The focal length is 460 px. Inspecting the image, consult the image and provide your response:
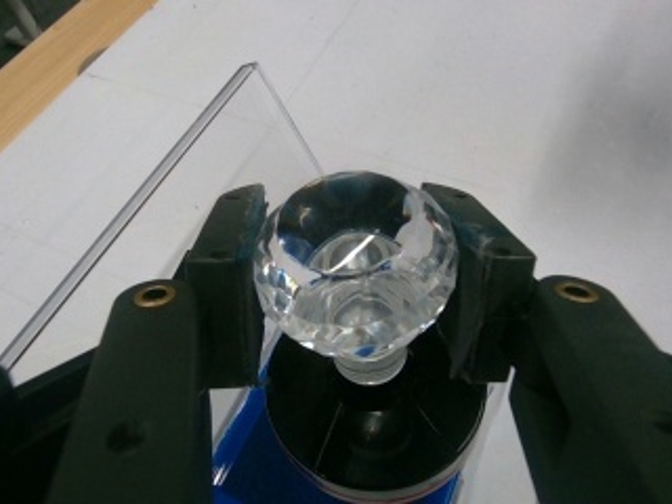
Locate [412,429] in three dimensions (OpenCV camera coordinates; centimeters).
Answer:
(1.6, 3.7, 9.5)

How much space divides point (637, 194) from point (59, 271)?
0.970 feet

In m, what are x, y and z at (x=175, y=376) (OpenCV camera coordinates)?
(-0.021, 0.016, 0.059)

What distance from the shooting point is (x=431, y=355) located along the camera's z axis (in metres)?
0.102

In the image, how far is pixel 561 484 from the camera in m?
0.065

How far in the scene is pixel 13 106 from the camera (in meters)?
0.324

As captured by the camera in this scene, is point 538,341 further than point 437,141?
No

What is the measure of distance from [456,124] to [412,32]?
3.53 inches

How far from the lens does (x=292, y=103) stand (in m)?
0.282

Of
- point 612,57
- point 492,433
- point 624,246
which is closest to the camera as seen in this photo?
point 492,433

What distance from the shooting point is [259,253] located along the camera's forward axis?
87mm

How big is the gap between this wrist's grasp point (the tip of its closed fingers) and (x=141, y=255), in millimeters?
159

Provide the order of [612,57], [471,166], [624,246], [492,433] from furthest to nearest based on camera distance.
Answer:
[612,57]
[471,166]
[624,246]
[492,433]

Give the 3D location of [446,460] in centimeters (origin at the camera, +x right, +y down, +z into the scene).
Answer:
(2.2, 4.2, 9.2)

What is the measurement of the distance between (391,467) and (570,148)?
0.719ft

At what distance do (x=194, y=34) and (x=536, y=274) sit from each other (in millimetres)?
279

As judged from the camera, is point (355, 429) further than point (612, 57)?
No

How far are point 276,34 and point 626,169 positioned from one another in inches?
9.25

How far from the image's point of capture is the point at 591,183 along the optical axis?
23.7cm

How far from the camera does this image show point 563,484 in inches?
2.53

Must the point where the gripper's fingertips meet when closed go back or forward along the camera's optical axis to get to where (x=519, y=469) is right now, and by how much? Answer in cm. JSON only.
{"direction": "forward", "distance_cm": 6.5}

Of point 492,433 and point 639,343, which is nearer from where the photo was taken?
point 639,343

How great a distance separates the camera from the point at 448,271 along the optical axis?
0.274 feet

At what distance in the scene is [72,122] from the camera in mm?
284

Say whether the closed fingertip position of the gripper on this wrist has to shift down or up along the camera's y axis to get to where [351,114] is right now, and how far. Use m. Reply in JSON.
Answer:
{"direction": "up", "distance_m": 0.078}

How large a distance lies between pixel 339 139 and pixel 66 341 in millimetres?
176

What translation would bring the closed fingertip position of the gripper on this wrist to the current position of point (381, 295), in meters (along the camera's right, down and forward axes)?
(0.007, 0.012, -0.027)
